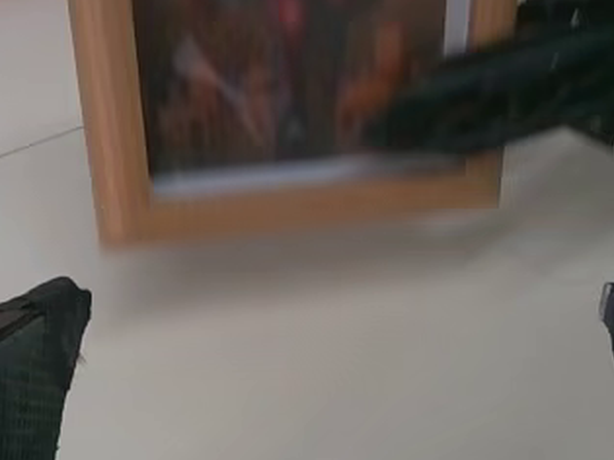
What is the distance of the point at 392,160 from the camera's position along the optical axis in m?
0.241

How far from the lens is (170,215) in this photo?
9.12 inches

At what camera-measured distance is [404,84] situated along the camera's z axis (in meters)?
0.231

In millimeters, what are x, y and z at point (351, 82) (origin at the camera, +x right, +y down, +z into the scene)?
(13, -44, 232)

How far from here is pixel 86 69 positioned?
214 mm

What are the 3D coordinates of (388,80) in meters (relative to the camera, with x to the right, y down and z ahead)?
(0.024, -0.045, 0.234)

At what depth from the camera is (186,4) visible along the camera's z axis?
0.703ft

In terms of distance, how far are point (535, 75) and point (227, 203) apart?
0.096 metres

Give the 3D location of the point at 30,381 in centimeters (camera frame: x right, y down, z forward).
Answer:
(-3.1, 1.7, 8.4)

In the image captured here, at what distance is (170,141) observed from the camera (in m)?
0.227

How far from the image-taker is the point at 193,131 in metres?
0.228

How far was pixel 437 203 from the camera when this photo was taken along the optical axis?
246mm

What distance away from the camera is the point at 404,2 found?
227 mm
